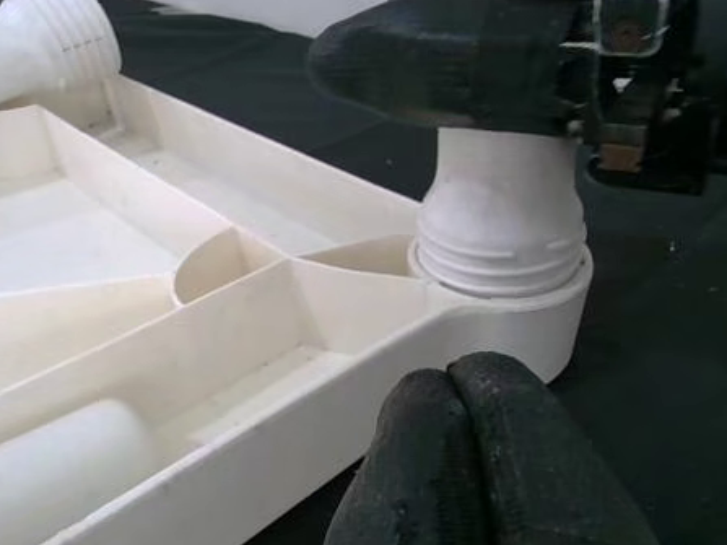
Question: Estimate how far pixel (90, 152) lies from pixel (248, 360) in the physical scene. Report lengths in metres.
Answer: 0.149 m.

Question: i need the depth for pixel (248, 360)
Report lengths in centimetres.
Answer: 17.0 cm.

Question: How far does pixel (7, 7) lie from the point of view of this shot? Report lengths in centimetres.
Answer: 29.3 cm.

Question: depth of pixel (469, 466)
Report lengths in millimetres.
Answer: 67 mm.

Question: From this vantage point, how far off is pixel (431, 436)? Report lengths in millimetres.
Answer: 70 mm.

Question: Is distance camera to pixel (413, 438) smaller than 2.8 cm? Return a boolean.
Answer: False

